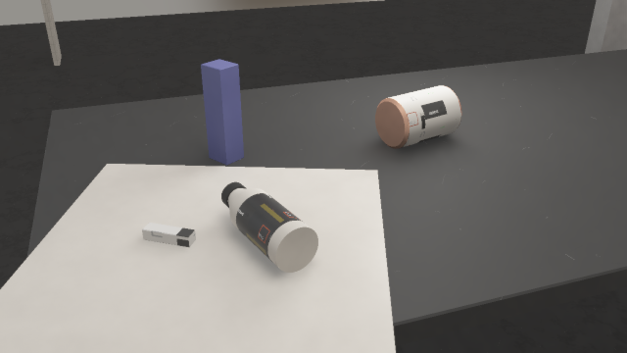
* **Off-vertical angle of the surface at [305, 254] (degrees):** 0°
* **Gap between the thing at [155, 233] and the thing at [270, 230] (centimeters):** 4cm
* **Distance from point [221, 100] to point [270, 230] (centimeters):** 25cm
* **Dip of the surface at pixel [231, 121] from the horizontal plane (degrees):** 90°
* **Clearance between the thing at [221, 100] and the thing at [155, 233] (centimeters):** 18cm
